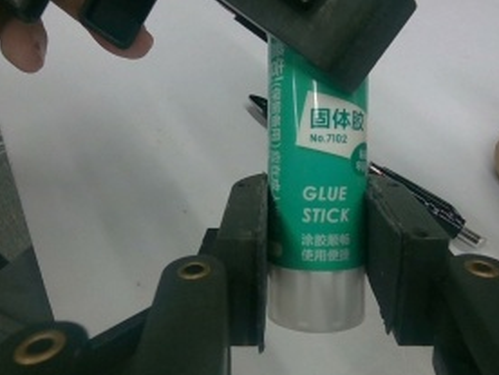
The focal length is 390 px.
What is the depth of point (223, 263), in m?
0.067
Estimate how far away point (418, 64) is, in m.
0.257
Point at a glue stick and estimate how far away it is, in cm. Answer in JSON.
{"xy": [317, 115], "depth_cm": 8.0}
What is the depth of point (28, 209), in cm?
21.0
